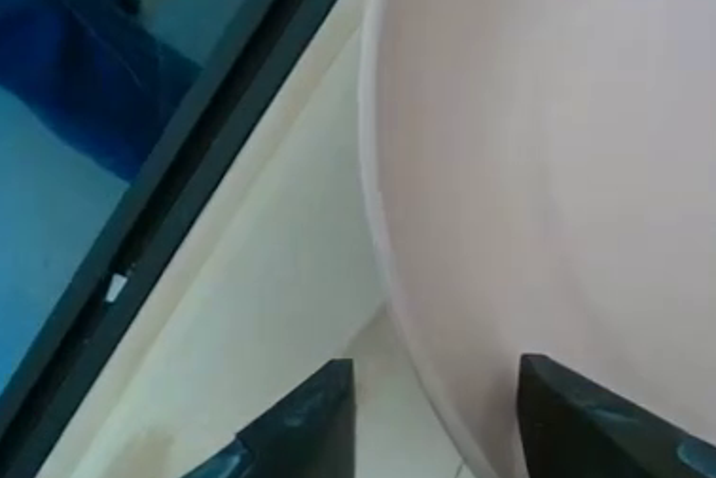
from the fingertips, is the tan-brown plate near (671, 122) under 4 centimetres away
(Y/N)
N

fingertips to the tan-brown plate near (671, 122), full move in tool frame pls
right: 4.9 centimetres; up: 4.4 centimetres; forward: 3.0 centimetres

